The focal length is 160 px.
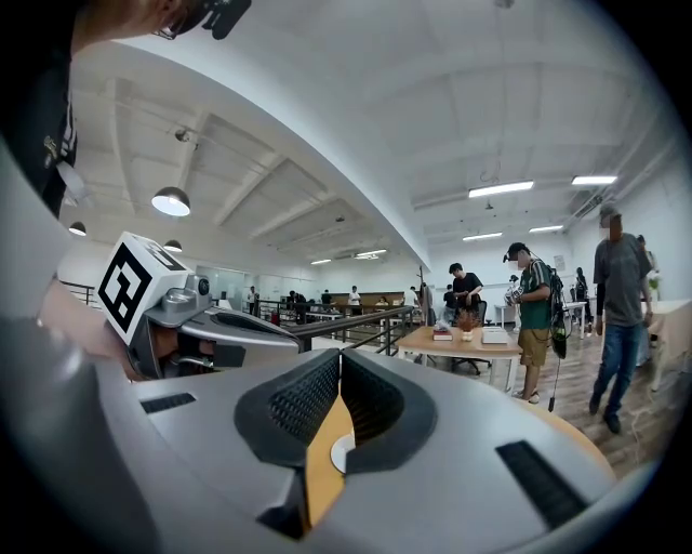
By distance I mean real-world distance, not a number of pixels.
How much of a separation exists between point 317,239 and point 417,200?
3871mm

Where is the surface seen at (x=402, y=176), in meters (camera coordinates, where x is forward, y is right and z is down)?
(3.050, 1.219, -2.002)

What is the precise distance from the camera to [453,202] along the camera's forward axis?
343.7cm

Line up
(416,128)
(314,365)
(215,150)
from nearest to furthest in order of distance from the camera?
(314,365)
(416,128)
(215,150)

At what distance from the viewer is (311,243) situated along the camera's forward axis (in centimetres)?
659.6

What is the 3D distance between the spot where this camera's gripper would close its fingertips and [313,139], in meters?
1.365

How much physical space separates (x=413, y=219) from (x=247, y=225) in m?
5.546

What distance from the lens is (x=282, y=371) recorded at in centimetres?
7.1

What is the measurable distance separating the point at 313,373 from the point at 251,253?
23.898 ft

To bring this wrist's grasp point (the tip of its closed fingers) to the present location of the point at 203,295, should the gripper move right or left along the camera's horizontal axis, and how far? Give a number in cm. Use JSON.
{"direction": "left", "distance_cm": 14.8}

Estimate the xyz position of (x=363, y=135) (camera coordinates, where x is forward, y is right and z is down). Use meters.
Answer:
(1.807, 0.257, -1.821)

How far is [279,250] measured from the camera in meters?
6.802

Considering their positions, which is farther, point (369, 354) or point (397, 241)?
point (397, 241)

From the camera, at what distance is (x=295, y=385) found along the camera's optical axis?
0.066m

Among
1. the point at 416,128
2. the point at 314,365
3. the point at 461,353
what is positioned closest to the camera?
the point at 314,365

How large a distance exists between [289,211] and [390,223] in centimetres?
362.2

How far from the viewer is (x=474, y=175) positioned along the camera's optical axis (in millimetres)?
2667

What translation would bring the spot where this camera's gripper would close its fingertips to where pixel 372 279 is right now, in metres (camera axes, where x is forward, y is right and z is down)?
(6.342, 1.116, 0.240)

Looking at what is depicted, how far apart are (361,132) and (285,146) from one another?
4.610ft

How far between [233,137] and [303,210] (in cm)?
250.8

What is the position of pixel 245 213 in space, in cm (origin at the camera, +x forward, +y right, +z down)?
(461.5, -314.8, -187.3)

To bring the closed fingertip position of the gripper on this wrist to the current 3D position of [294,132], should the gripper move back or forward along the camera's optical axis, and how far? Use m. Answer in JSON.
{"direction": "forward", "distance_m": 0.735}

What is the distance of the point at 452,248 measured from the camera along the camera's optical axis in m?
5.559

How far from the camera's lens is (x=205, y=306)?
14.7 cm

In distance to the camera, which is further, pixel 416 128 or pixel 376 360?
pixel 416 128

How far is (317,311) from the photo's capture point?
495.4 cm
